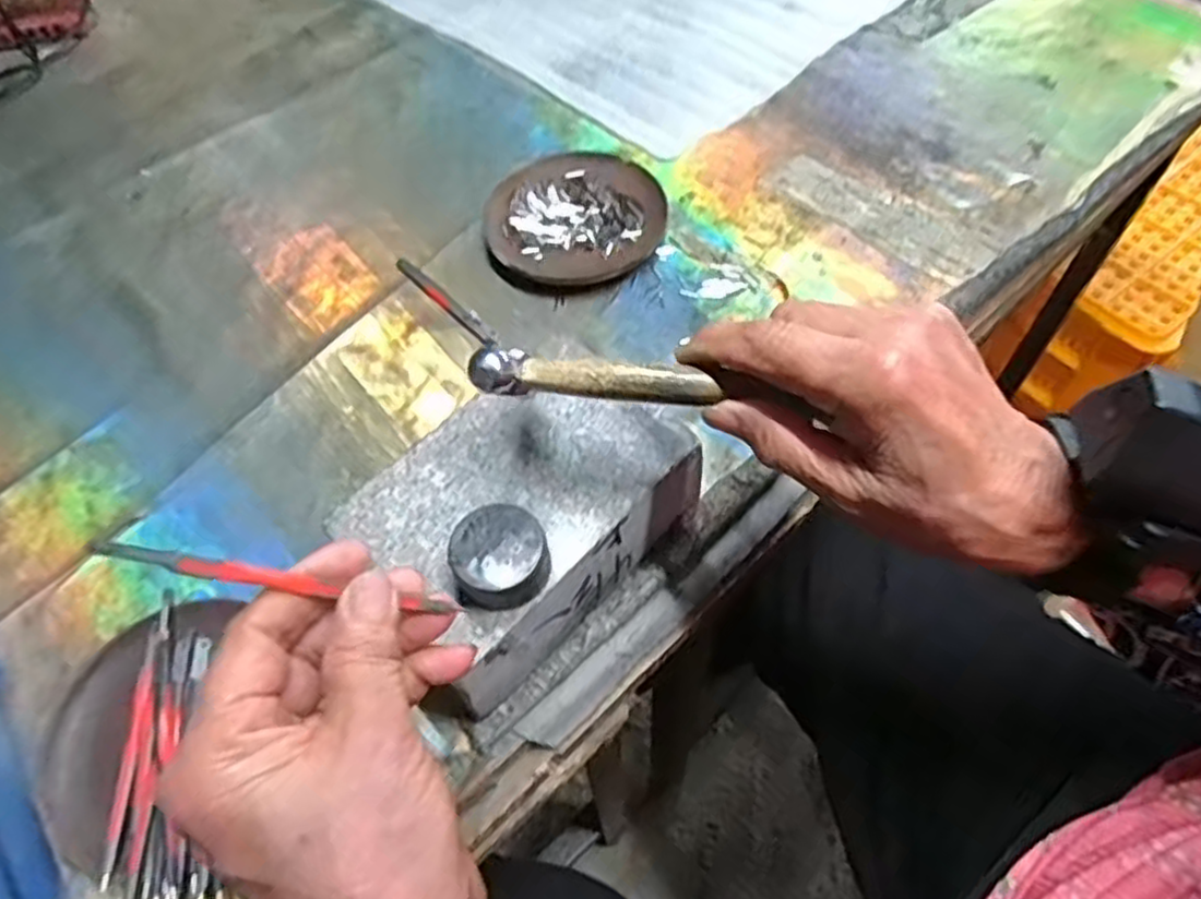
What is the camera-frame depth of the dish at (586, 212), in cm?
50.5
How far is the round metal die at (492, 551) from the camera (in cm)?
30.9
